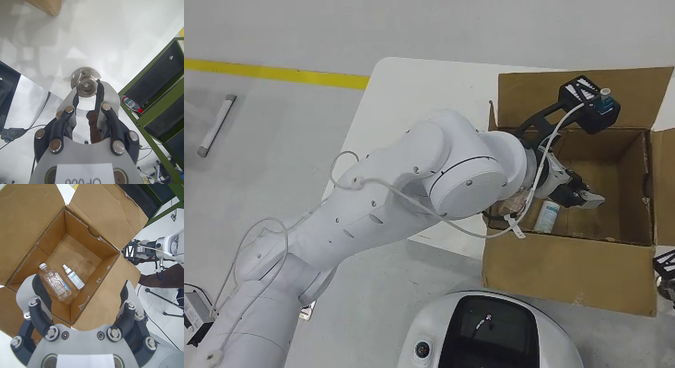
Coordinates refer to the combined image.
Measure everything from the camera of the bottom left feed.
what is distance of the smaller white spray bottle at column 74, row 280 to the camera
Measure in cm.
approx. 39 cm
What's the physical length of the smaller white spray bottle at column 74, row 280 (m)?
approx. 0.14 m
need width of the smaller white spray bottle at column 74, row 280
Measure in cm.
approx. 4 cm
